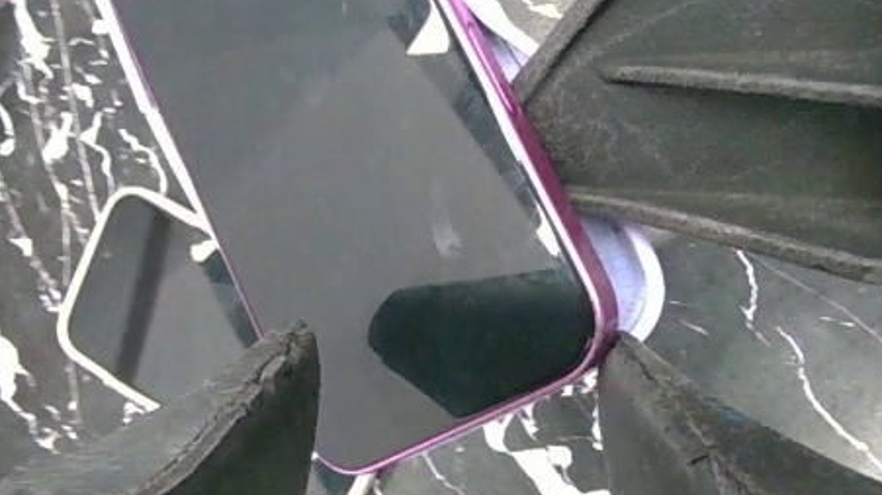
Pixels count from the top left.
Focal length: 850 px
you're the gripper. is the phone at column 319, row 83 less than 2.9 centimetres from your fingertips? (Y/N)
N

